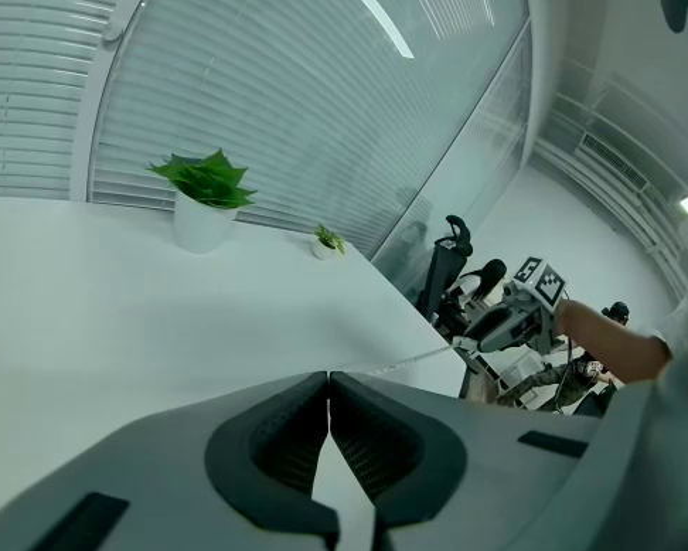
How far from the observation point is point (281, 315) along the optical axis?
0.35 m

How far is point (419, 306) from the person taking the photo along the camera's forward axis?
3.867 ft

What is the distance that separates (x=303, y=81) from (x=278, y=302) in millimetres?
470

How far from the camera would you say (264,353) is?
274 mm

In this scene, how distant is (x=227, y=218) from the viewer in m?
0.30

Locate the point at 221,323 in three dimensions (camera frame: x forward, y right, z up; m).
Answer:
(0.265, -0.168, -0.068)

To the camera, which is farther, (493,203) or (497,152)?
(493,203)

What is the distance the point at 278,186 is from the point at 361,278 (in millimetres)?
354

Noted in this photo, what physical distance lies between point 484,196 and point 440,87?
1.60 m

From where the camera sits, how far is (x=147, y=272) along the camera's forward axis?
23.6 cm

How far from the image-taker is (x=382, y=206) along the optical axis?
0.89 m

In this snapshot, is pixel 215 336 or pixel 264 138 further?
pixel 264 138

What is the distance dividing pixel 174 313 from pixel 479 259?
309.3 centimetres

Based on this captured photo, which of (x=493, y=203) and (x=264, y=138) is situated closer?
(x=264, y=138)

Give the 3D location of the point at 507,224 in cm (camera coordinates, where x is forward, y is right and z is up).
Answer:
(237.9, 210.5, 63.8)

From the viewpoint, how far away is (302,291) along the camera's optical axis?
0.43m

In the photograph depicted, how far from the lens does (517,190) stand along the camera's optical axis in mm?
2269

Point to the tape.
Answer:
(404,361)
